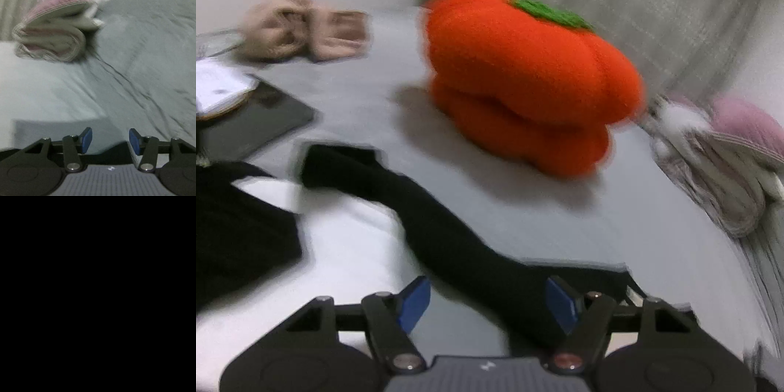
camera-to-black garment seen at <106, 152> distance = 23 centimeters
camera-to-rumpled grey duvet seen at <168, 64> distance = 30 centimeters
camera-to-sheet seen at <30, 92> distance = 41 centimeters
